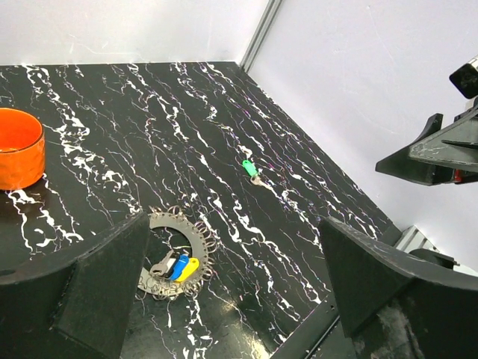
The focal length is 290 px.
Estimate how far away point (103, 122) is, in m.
0.57
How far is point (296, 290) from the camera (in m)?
0.51
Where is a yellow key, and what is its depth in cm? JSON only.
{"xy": [193, 265], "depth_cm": 45.3}
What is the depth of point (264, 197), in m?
0.62
